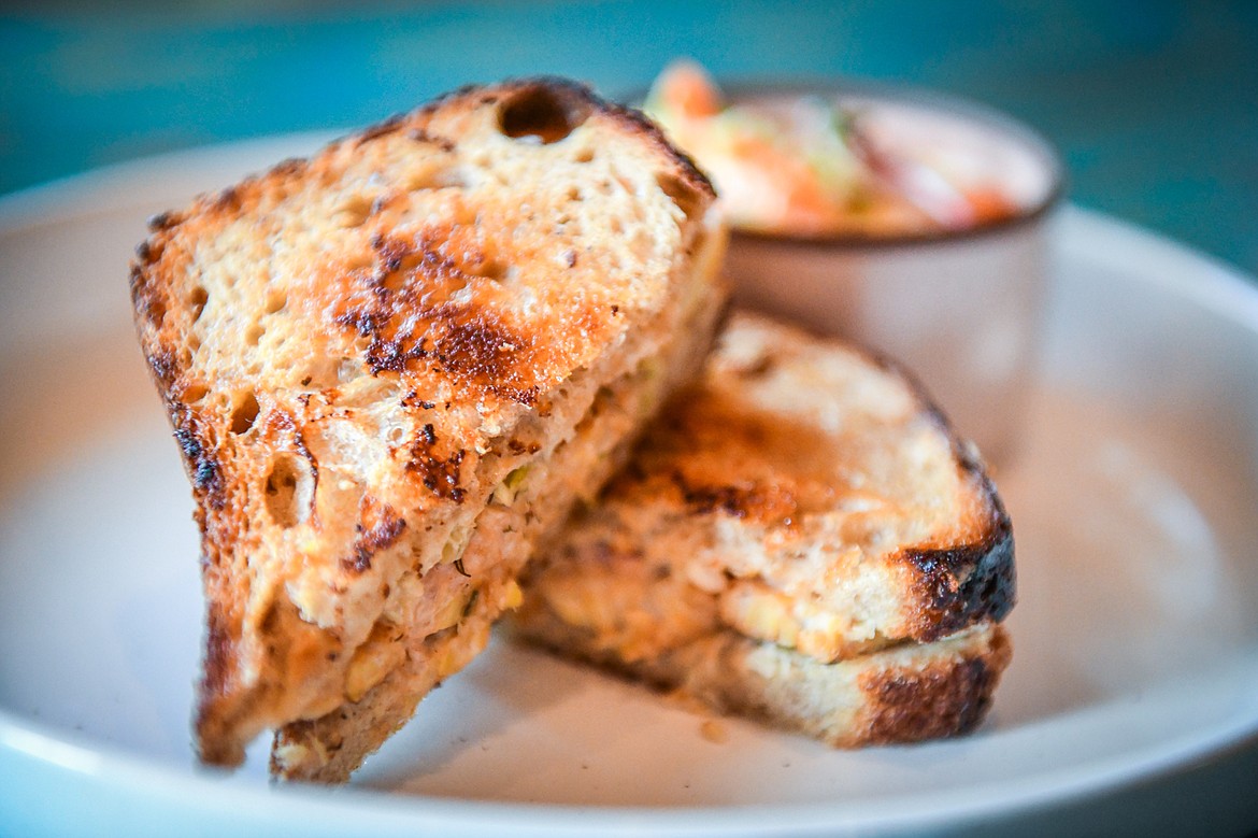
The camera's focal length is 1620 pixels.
<question>Say whether the sandwich @ (408, 391) is located less than 40 cm from the camera that shot this.</question>
<answer>Yes.</answer>
<question>The spot at (661, 470) vs the spot at (39, 354), which is nearer the lens?</question>
<answer>spot at (661, 470)</answer>
<question>How much is the distance from the sandwich @ (408, 391) to the spot at (935, 179) (cm)?</question>
<answer>14.9</answer>
<question>The spot at (595, 636) is less than 60 cm from camera, true?</question>
<answer>Yes.</answer>
